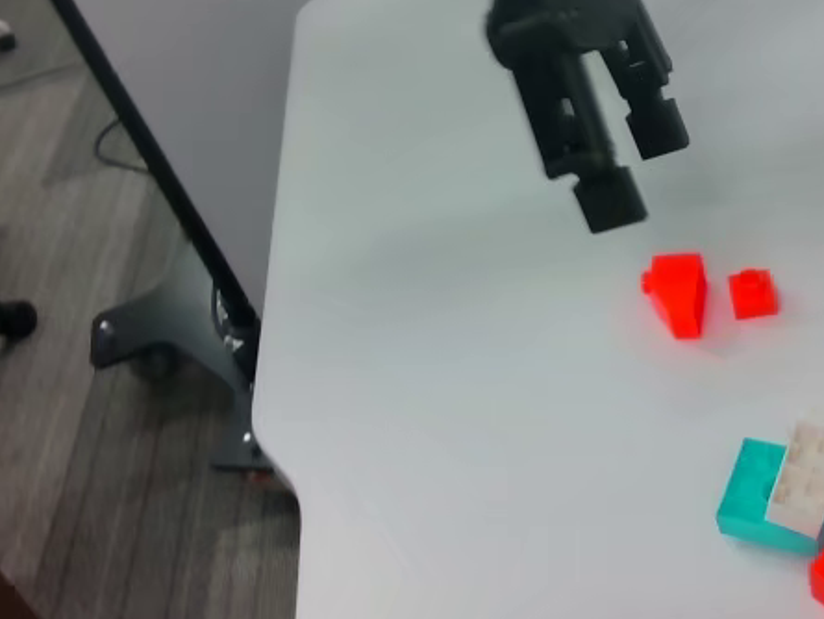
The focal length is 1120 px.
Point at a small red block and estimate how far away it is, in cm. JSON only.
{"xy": [754, 293], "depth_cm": 41.1}
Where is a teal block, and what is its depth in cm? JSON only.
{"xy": [741, 519], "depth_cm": 33.9}
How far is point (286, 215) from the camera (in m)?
0.553
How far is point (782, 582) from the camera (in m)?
0.334
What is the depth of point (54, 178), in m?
2.315
